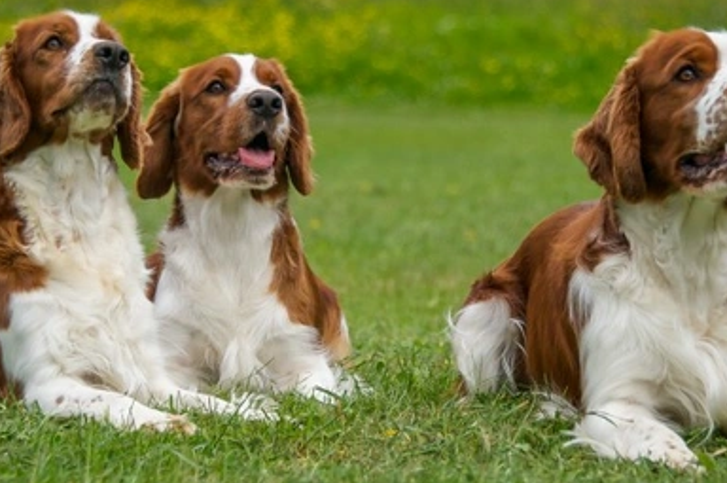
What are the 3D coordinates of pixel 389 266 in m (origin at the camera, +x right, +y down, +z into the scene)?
(0.17, 0.16, 10.37)

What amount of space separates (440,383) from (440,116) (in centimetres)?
1513

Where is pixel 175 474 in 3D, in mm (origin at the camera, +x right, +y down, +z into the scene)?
(-537, 664, 4578)

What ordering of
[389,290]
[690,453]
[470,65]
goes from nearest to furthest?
[690,453]
[389,290]
[470,65]

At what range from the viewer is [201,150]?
20.8 feet

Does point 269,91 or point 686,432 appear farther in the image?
point 269,91

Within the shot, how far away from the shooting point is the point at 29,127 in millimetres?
5743

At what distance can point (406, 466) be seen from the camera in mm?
4803

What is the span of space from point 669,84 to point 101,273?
2150 mm

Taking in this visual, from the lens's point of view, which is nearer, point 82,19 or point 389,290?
point 82,19

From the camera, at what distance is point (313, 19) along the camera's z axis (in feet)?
78.6

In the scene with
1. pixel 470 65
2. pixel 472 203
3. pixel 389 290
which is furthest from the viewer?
pixel 470 65

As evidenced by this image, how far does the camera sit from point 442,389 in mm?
6226

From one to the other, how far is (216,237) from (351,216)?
6.33 meters

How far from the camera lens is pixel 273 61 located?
6722 millimetres

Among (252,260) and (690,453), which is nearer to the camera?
(690,453)

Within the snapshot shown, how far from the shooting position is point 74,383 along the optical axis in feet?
18.5

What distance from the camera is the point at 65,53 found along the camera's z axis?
228 inches

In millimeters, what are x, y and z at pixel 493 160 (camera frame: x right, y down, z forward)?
(1355, -851, 16759)

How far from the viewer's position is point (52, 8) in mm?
24350

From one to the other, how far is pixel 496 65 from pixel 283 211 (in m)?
16.7

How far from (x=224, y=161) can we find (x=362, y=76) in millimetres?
16428

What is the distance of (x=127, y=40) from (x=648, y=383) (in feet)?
59.5
